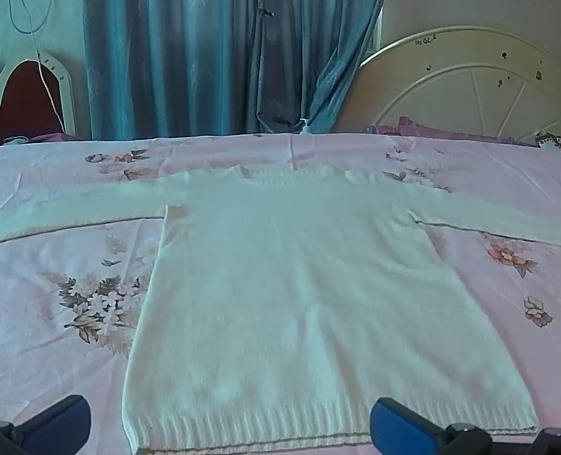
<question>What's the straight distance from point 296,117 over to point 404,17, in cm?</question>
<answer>approximately 75.6 cm</answer>
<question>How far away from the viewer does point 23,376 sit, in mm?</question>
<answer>approximately 316 mm</answer>
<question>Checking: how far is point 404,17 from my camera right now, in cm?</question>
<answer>approximately 187.0 cm</answer>
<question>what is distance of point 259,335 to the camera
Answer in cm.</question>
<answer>approximately 38.9 cm</answer>
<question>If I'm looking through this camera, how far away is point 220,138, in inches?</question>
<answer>approximately 36.6 in</answer>
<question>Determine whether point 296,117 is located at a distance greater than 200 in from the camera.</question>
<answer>no</answer>
